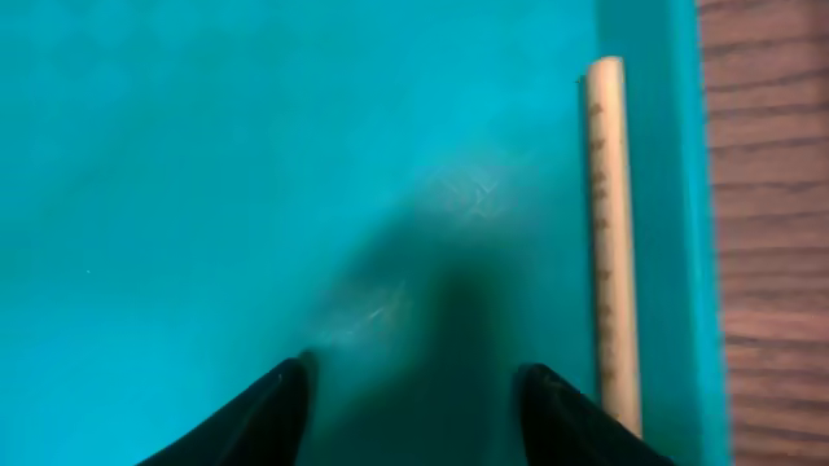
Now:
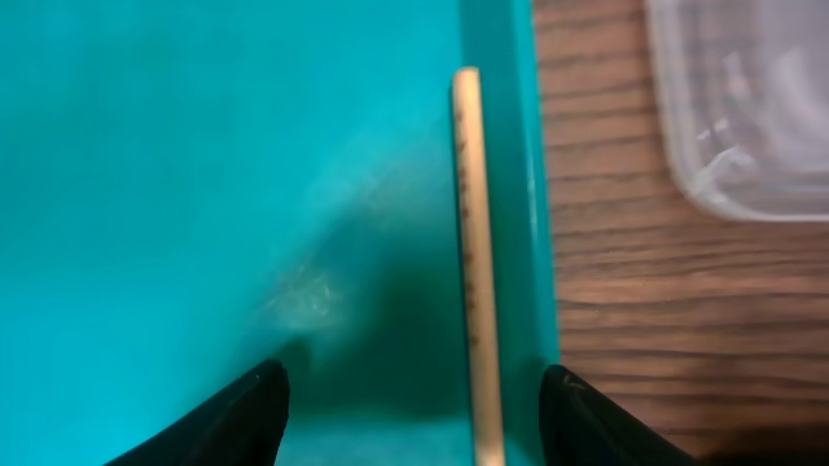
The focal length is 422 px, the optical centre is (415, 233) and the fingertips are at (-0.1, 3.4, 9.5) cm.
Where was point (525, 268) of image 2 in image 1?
[684, 291]
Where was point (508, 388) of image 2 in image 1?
[654, 436]
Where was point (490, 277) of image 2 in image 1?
[632, 299]
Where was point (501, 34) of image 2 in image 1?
[655, 16]
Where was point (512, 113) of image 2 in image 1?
[664, 108]
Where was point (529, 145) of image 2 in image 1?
[693, 144]
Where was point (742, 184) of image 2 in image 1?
out of view
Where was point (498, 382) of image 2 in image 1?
[640, 426]
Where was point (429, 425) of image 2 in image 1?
out of view
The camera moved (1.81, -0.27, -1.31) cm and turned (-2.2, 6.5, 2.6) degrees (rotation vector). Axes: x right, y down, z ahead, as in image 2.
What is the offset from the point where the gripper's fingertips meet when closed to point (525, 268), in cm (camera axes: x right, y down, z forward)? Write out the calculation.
In image 1: (684, 291)
Lens distortion: small
Corrected for the turn = (684, 291) rotated by (2.2, -6.5, -2.6) degrees = (622, 261)
Disparity in x = 622 - 525 = 97 px
Pixels from centre = 622 - 415 = 207 px
Depth = (focal length × move right - pixels from centre × move ahead) / disparity = (422 × 1.81 - 207 × (-1.31)) / 97 = (763.82 - (-271.17)) / 97 = 1034.99 / 97 = 10.7 cm
Right of the camera = (x - centre x) × depth / focal length = (525 - 415) × 10.7 / 422 = 2.8 cm
Down from the camera = (y - centre y) × depth / focal length = (268 - 233) × 10.7 / 422 = 0.9 cm
From the fingertips = (right, down, depth) - fingertips = (2.8, 0.9, 10.7) - (-0.1, 3.4, 9.5) = (2.9, -2.5, 1.2) cm
Is that point where the fingertips would close? no
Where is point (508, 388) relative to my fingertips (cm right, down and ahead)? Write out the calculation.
In image 1: (654, 436)
Lens distortion: small
Corrected for the turn = (654, 436) rotated by (2.2, -6.5, -2.6) degrees = (599, 397)
Disparity in x = 599 - 508 = 91 px
Pixels from centre = 599 - 415 = 184 px
Depth = (focal length × move right - pixels from centre × move ahead) / disparity = (422 × 1.81 - 184 × (-1.31)) / 91 = (763.82 - (-241.04)) / 91 = 1004.86 / 91 = 11.0 cm
Right of the camera = (x - centre x) × depth / focal length = (508 - 415) × 11.0 / 422 = 2.4 cm
Down from the camera = (y - centre y) × depth / focal length = (388 - 233) × 11.0 / 422 = 4.0 cm
From the fingertips = (right, down, depth) - fingertips = (2.4, 4.0, 11.0) - (-0.1, 3.4, 9.5) = (2.5, 0.6, 1.5) cm
Is that point where the fingertips would close? maybe
